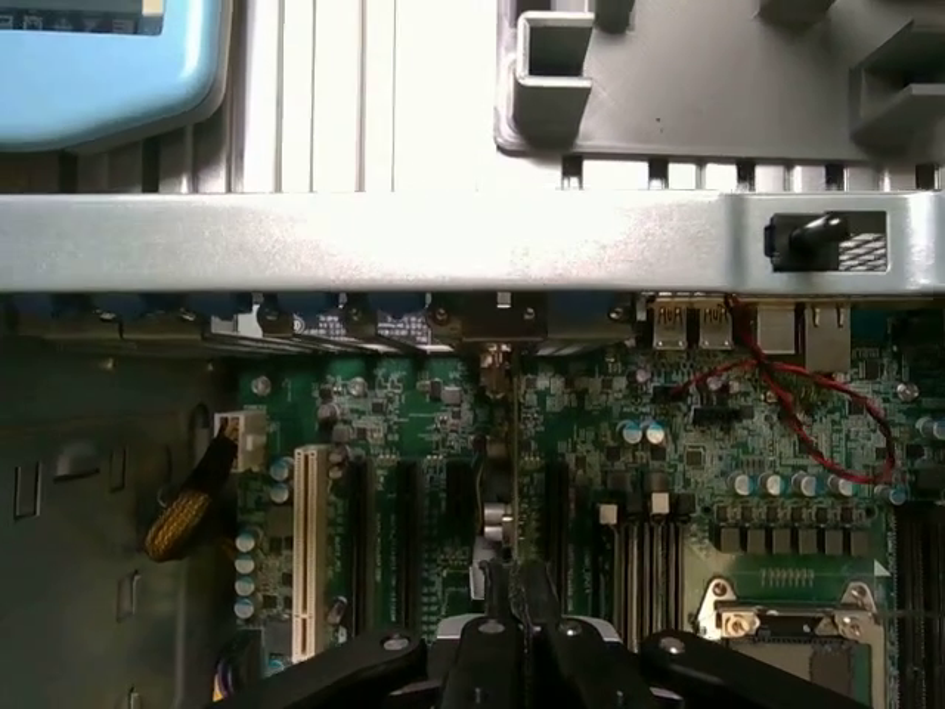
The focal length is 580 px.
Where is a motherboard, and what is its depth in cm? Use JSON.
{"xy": [696, 442], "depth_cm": 24.2}
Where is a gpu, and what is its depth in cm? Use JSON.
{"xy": [499, 486], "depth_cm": 18.7}
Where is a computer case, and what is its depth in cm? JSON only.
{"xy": [442, 242], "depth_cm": 9.6}
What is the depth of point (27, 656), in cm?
14.8
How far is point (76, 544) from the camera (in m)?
0.165
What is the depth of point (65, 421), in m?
0.161
